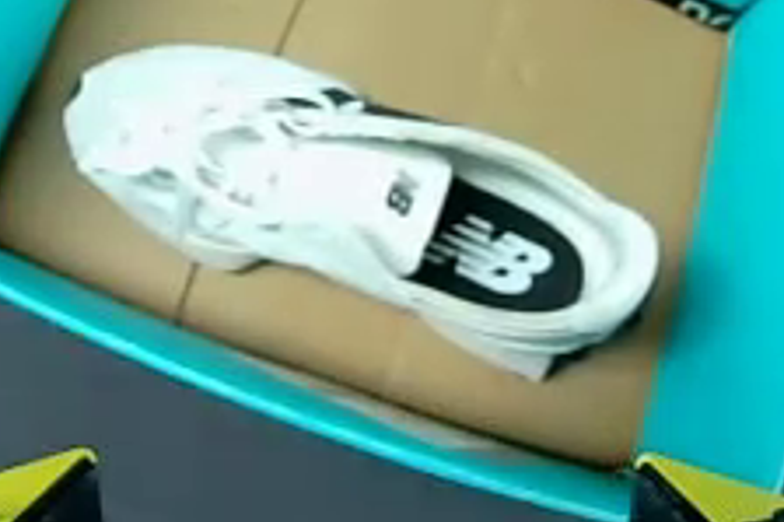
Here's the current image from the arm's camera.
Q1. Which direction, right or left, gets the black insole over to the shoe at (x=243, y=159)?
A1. left

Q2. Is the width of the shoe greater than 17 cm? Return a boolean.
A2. false

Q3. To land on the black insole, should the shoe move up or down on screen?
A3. down

